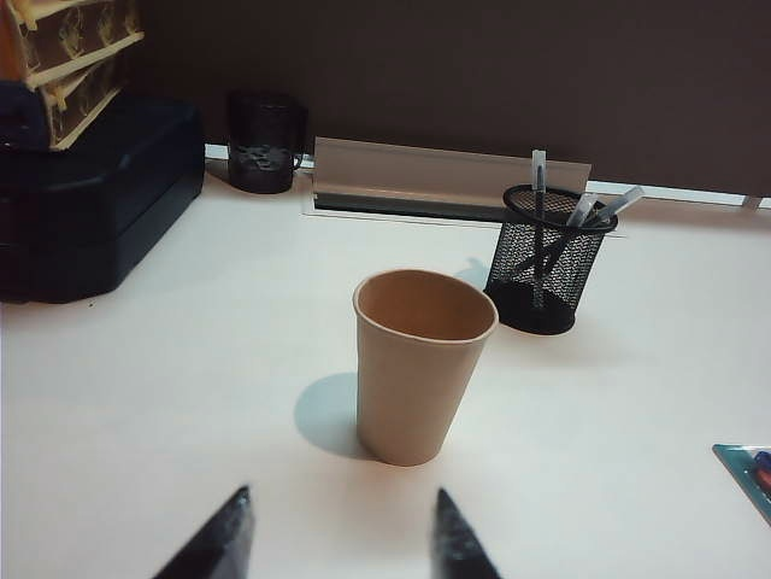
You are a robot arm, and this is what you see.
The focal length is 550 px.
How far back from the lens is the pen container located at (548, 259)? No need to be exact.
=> around 42cm
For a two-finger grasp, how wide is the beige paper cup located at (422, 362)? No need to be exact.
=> around 6cm
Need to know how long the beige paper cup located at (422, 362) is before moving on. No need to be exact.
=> around 11cm
